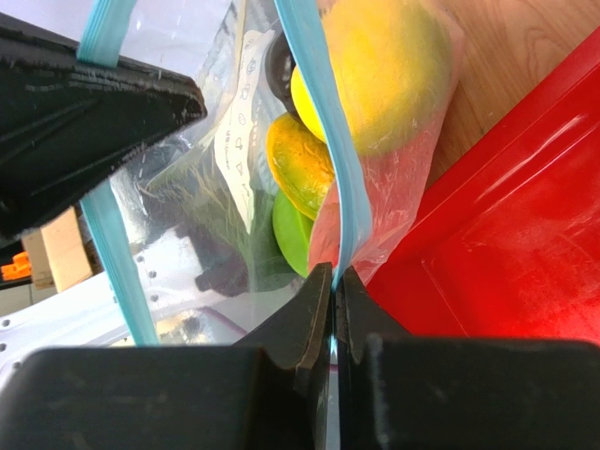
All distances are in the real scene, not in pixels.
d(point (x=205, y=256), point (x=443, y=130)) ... 0.208 meters
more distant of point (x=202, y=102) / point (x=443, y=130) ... point (x=443, y=130)
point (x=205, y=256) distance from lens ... 0.314 meters
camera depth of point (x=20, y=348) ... 0.319 meters
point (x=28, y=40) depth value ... 0.126 meters
